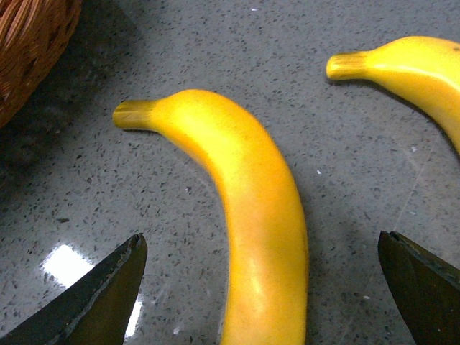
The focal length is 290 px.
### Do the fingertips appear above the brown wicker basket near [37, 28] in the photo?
no

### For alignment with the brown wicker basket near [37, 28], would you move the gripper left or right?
left

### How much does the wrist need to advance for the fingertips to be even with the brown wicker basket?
80 mm

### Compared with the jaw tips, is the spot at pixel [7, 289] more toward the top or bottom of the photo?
bottom

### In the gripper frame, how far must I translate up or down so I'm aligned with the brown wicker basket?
up 63 mm

